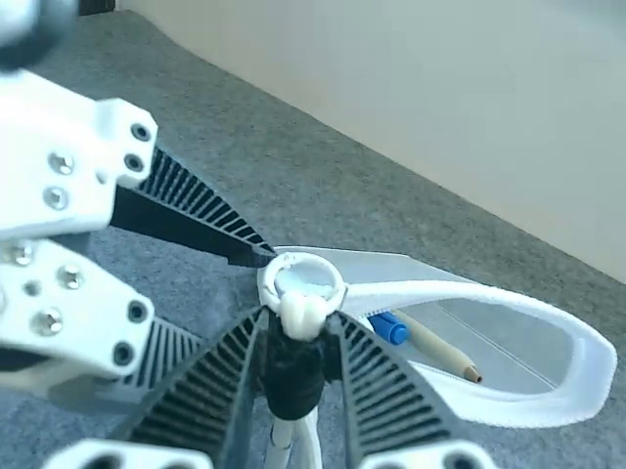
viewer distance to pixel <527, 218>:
468 millimetres
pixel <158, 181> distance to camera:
139 millimetres
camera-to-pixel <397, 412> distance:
88 millimetres
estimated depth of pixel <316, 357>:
121 millimetres
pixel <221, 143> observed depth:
464 millimetres
